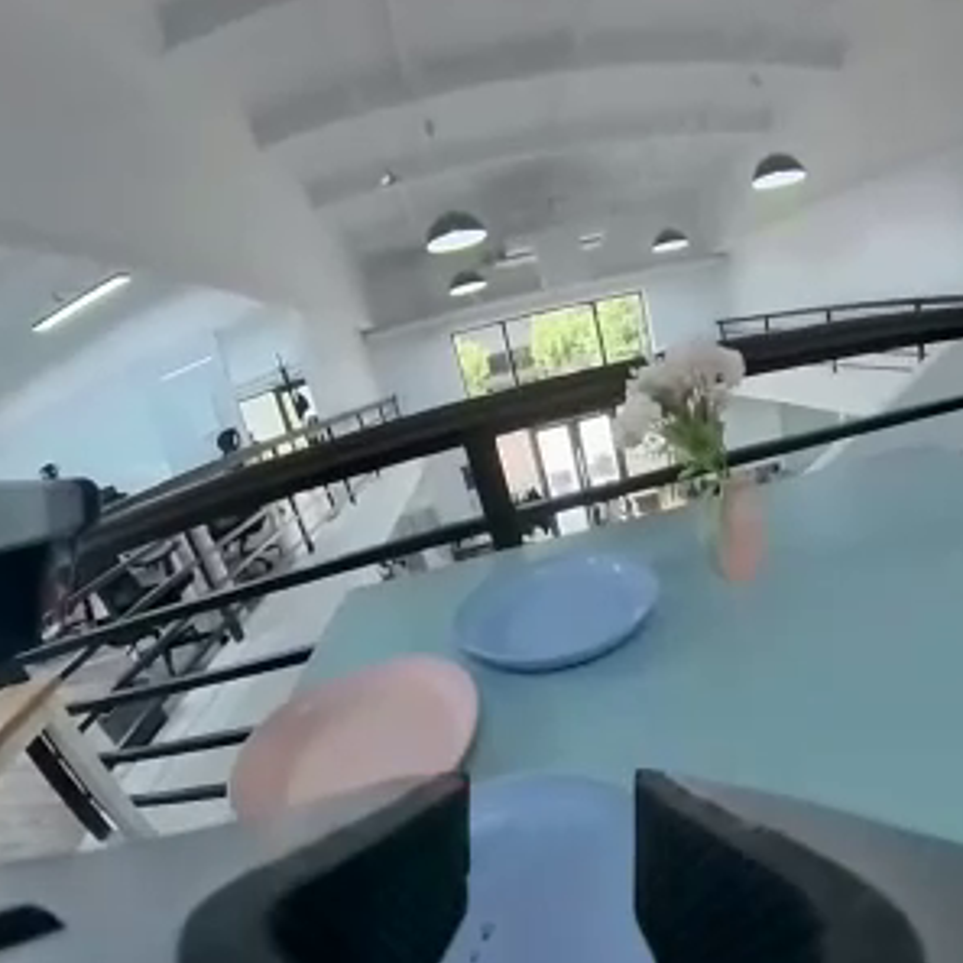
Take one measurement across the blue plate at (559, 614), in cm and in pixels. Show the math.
Actual size ~ 24.6 cm
Opposite edges: (458, 643), (657, 584)
Size in pixels = sqrt((657 - 458)**2 + (643 - 584)**2) = 208 px
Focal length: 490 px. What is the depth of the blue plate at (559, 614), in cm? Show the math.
Depth = focal length * actual size / size in pixels = 490 * 24.6 / 208 = 58.0 cm
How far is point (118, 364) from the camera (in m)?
4.08
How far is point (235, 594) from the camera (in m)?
0.94
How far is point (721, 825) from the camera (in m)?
0.07
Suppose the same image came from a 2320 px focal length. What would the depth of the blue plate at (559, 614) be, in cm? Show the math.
Depth = focal length * actual size / size in pixels = 2320 * 24.6 / 208 = 274.4 cm
